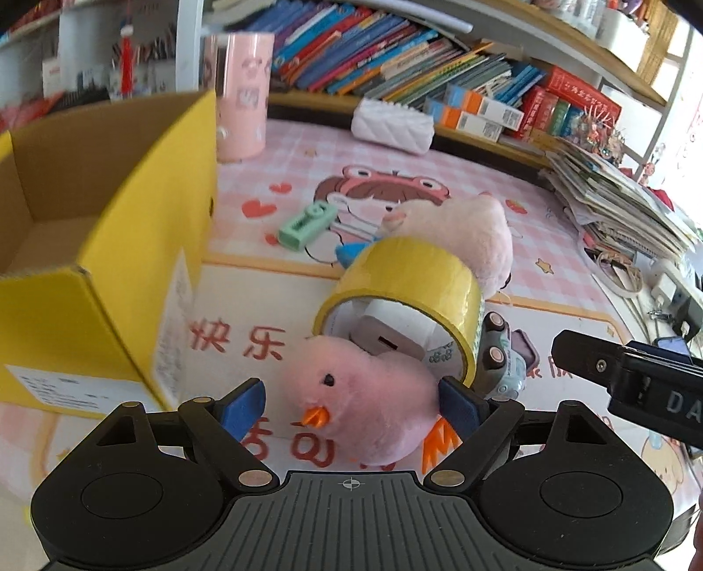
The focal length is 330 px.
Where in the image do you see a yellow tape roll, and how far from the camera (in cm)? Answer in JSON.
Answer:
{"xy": [409, 277], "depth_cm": 13.6}

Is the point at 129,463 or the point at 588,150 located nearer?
the point at 129,463

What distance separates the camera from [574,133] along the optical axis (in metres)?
0.495

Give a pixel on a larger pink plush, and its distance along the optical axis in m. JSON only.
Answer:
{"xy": [462, 229], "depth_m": 0.218}

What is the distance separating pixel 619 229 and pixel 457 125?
0.337 m

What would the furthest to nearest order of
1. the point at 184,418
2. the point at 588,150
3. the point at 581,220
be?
the point at 588,150 > the point at 581,220 > the point at 184,418

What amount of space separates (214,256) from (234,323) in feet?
0.237

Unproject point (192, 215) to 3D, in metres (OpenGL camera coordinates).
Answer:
(-0.108, 0.059, -0.196)

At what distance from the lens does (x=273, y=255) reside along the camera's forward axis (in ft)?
0.854

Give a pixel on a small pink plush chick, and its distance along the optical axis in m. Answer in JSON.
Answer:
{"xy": [360, 395], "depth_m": 0.131}

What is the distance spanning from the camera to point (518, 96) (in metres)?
0.494

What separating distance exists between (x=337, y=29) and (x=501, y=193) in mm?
413

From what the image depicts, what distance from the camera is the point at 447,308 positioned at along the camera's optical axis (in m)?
0.131

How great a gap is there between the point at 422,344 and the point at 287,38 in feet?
1.943

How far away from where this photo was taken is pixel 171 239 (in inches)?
6.13

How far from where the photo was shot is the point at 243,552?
39 millimetres

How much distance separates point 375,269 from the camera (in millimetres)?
143

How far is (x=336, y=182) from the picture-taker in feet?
1.189

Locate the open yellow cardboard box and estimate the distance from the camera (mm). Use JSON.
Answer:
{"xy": [145, 246], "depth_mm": 118}

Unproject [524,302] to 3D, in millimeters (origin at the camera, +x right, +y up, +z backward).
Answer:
(164, 1, -284)

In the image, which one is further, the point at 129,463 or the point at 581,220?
the point at 581,220
